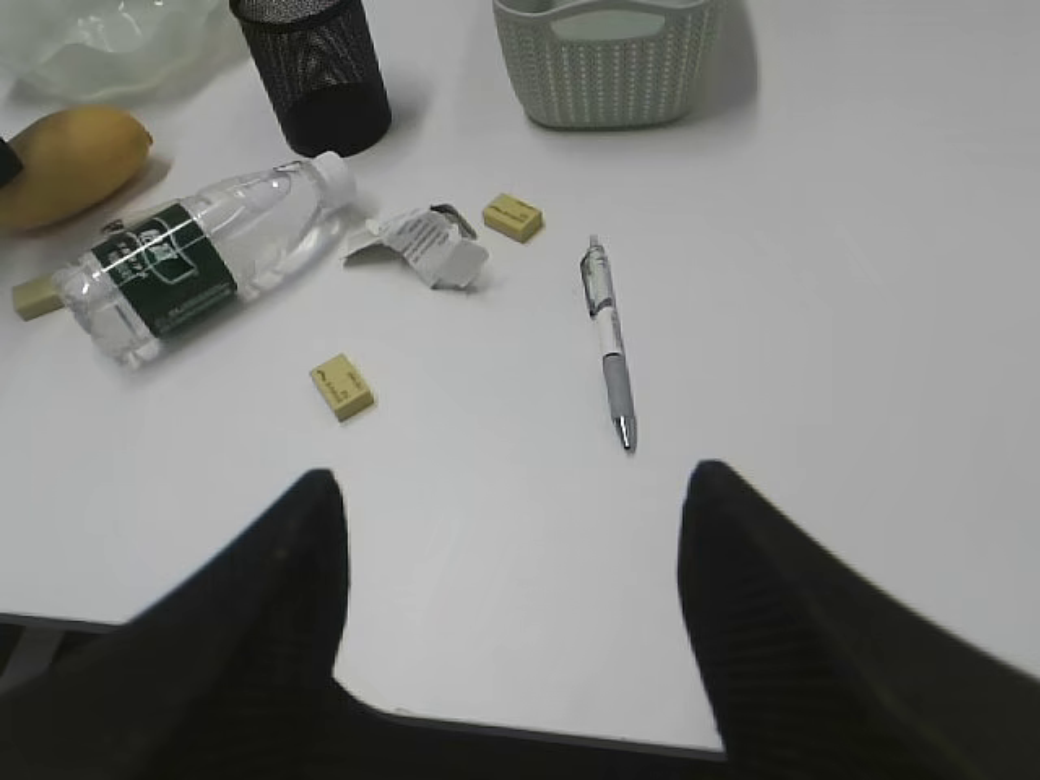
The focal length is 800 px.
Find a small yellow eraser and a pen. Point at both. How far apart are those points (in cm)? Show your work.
Small yellow eraser: pixel (342, 382), depth ≈ 42.0 cm
Pen: pixel (597, 280), depth ≈ 45.0 cm
Gap in the image plane ≈ 14.8 cm
Depth gap = 45.0 - 42.0 = 3.0 cm
Distance = sqrt(gap in the image plane^2 + depth gap^2) = sqrt(14.8^2 + 3.0^2) = 15.1 cm
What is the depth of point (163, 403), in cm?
43.9
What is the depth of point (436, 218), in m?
0.438
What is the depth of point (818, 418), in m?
0.388
